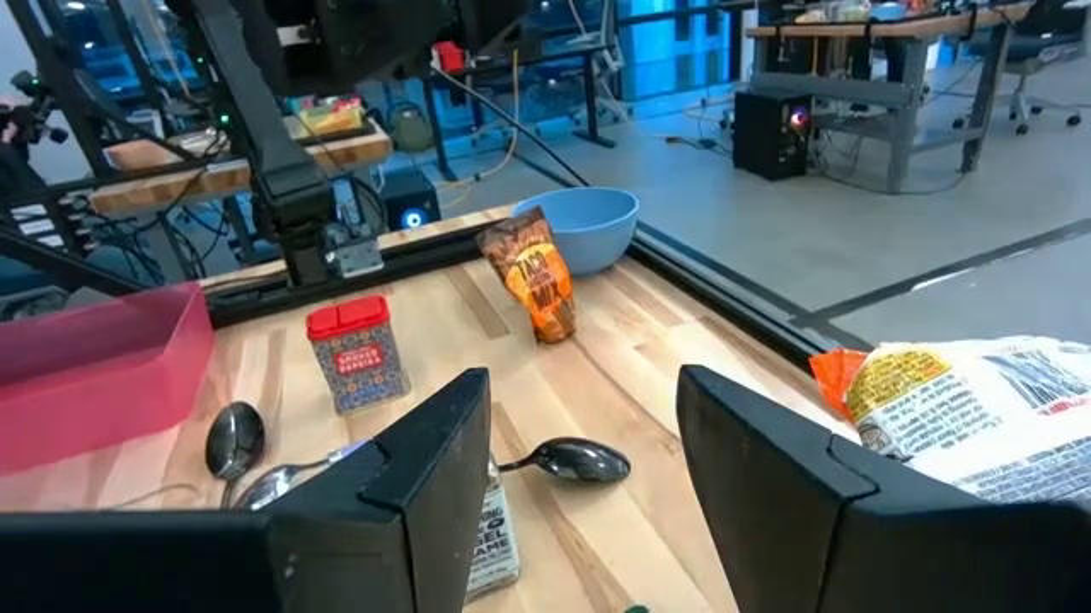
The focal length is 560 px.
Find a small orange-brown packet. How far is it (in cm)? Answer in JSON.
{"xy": [517, 246], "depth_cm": 51.0}
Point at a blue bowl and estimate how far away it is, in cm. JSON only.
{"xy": [600, 206], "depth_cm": 69.1}
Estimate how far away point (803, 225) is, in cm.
281.7
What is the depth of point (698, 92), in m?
5.189
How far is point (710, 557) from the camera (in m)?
0.313
